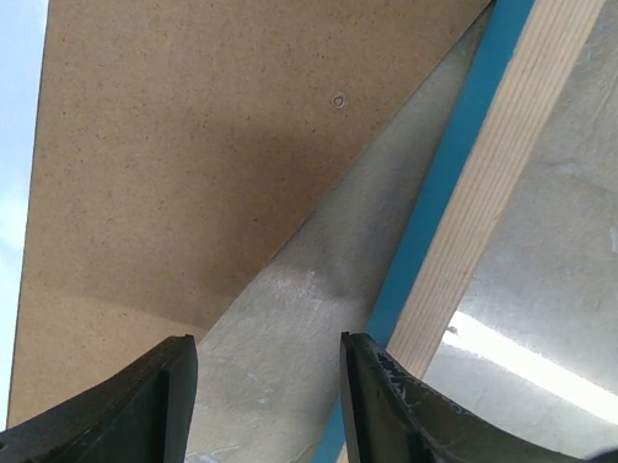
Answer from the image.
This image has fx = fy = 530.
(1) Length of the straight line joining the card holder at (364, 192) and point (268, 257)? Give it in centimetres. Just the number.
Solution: no card holder visible
(2) Where in the image can you see a brown hardboard?
Solution: (199, 140)
(3) Range to point (557, 9)? Give it in centimetres. Just the number.
Solution: 11.3
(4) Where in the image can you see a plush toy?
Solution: no plush toy visible
